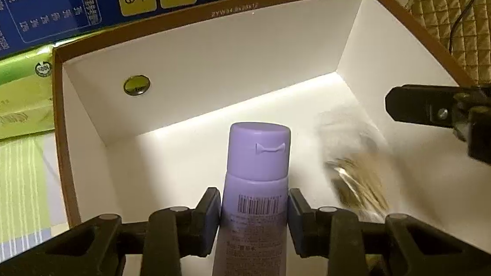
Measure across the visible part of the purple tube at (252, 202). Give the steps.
Physical span ≈ 2.7 cm
Edges: (222, 201), (286, 204)
Span in pixels = √((286 − 222)² + (204 − 201)²) = 64 px
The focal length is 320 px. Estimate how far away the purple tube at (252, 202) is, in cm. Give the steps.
Depth = focal length × physical span / span in pixels = 320 × 2.7 / 64 = 13.5 cm
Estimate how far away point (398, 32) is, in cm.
23.4
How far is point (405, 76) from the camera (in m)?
0.244
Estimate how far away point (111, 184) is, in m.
0.231
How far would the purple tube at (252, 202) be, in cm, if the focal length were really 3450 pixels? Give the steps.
Depth = focal length × physical span / span in pixels = 3450 × 2.7 / 64 = 145.5 cm
